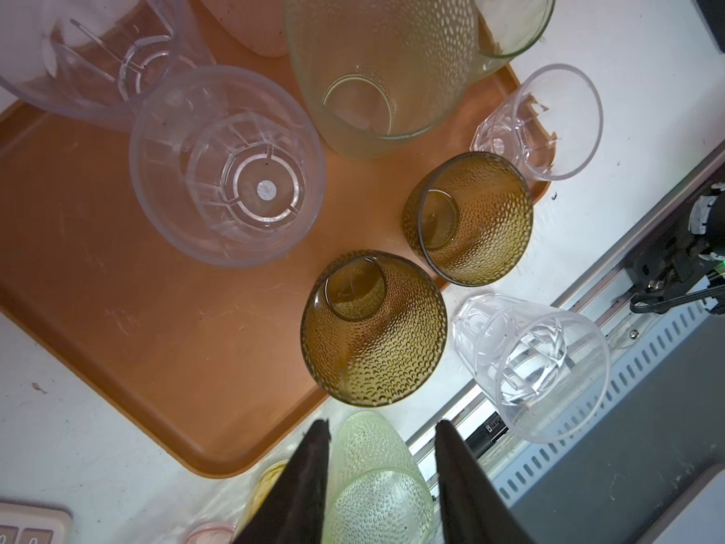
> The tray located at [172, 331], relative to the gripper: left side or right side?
left
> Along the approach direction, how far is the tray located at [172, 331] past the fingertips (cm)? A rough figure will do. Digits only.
12
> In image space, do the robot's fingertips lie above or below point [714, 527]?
above
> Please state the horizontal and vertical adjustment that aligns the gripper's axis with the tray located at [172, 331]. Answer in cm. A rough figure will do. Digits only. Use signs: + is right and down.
(-15, 5)
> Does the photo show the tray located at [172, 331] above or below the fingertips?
above
